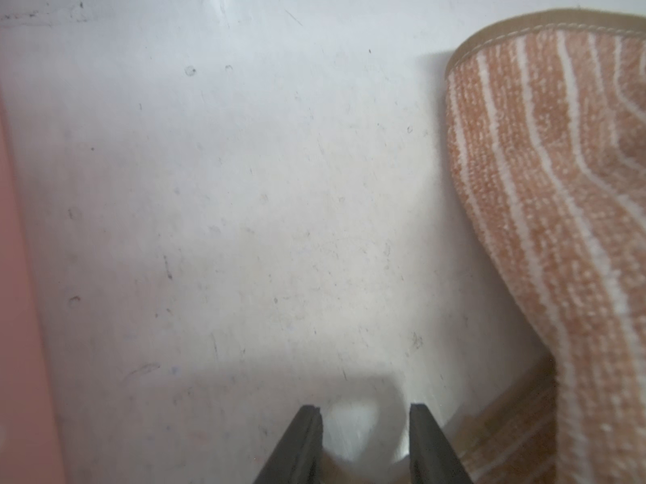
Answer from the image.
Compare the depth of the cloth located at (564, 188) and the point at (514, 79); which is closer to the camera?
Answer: the cloth located at (564, 188)
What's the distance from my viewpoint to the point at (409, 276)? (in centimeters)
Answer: 10.9 centimeters
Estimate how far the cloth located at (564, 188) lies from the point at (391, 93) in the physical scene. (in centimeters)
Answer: 7.9 centimeters
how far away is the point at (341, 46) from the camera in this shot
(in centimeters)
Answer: 13.1 centimeters
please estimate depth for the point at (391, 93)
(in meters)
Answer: 0.127 meters
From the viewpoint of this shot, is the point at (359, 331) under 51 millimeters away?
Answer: no
